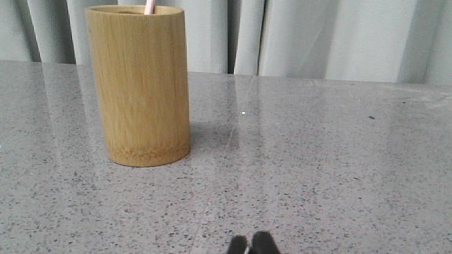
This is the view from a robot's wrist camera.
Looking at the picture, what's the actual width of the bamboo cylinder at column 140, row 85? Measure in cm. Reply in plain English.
My estimate is 7.4 cm.
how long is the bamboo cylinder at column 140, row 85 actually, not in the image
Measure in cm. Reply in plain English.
It comes to about 14.7 cm.
